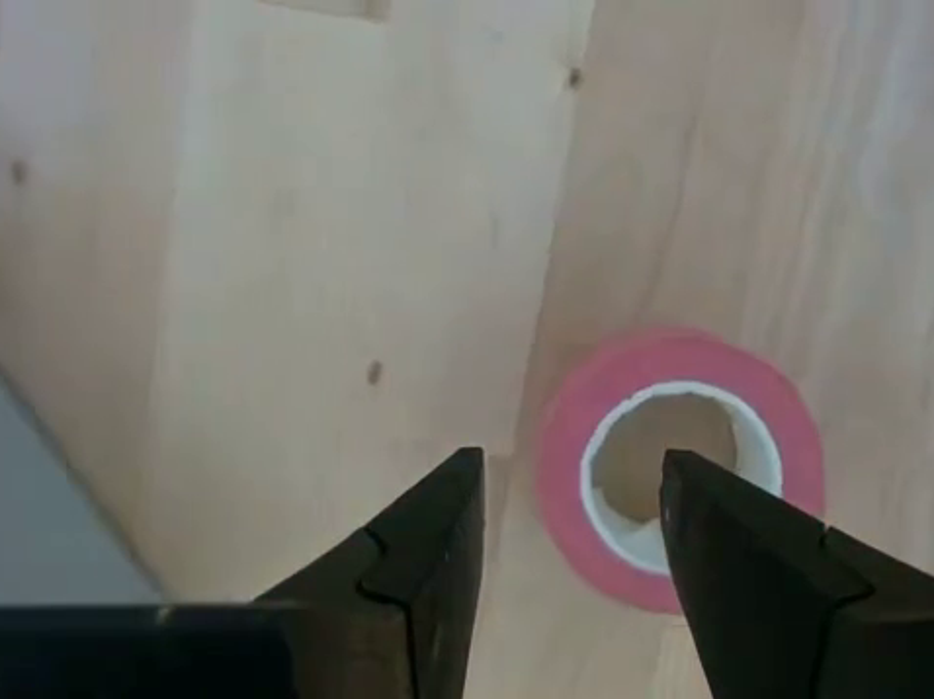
> How far am I from the red tape roll at 782,407, measured at the fingertips (centimetres)? No need to be exact.
Distance is 5 cm.
